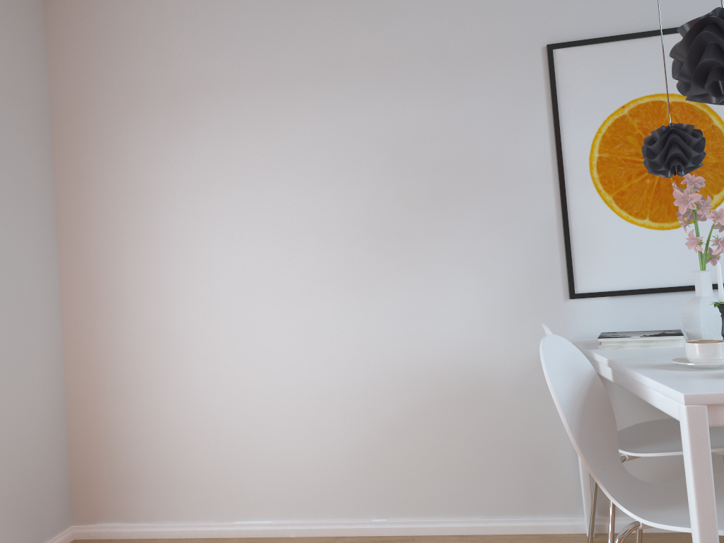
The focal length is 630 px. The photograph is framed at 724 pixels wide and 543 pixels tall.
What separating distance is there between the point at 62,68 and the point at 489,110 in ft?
6.52

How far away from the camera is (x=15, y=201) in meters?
2.67

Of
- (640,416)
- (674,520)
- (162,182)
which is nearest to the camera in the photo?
(674,520)

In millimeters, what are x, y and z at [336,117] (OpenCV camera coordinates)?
(-28, -641, 2737)

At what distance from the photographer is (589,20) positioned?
258 centimetres

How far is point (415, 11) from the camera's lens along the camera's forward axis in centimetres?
269

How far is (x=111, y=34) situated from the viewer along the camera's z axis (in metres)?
2.93

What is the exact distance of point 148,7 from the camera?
2.90 meters

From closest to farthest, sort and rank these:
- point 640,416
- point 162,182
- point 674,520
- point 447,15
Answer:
point 674,520, point 640,416, point 447,15, point 162,182

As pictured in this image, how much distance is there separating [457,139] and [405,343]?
89cm

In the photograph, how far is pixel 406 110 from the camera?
269 cm

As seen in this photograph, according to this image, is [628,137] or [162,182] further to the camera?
[162,182]

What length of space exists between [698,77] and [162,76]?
2163 mm

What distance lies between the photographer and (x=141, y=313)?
9.37 feet

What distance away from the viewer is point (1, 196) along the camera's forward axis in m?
2.59

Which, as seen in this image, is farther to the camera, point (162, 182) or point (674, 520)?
point (162, 182)

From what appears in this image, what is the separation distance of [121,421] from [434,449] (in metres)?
1.41

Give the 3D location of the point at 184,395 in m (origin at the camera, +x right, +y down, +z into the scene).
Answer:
(-0.71, 0.59, 2.81)

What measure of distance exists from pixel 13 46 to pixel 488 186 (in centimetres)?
215

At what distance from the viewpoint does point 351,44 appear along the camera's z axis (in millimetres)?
2737

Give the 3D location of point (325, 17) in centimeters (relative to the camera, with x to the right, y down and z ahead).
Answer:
(-8, -109, 276)

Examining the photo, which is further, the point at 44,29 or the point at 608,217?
the point at 44,29

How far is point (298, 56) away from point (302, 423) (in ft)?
5.29
